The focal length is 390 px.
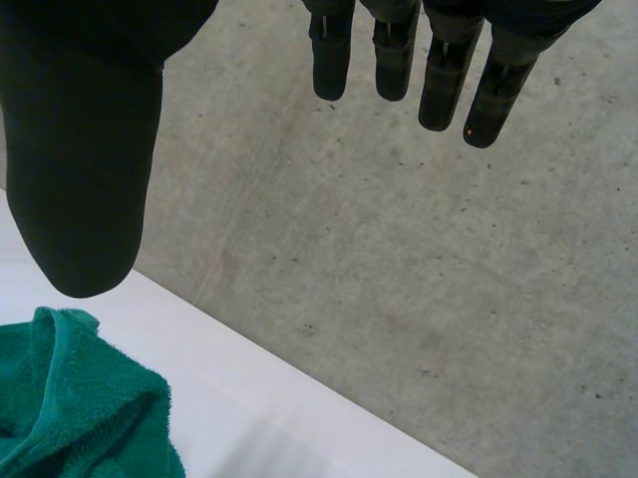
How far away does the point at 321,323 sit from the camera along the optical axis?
2.211ft

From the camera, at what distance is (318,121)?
65.5 centimetres

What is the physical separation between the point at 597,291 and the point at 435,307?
234mm

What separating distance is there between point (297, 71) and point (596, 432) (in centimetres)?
73.6

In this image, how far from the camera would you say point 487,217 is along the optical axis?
604mm

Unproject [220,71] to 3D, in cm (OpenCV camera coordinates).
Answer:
(-16.6, -29.0, 68.8)

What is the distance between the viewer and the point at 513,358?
0.608 m

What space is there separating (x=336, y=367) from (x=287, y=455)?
0.204 meters

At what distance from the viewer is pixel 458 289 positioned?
2.036ft

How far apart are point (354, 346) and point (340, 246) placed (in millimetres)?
170

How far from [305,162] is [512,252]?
358 mm

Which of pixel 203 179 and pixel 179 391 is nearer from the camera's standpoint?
pixel 179 391

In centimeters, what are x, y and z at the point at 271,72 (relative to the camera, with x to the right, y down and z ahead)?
(-7.5, -27.9, 66.7)

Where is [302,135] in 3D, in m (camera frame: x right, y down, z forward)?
(-0.022, -0.168, 0.663)

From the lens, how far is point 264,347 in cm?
69.9

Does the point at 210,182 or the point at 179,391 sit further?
the point at 210,182

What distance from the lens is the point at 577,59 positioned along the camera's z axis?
563 millimetres

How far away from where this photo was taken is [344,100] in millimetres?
641

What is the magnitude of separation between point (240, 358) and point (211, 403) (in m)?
0.123

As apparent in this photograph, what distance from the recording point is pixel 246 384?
0.580 m
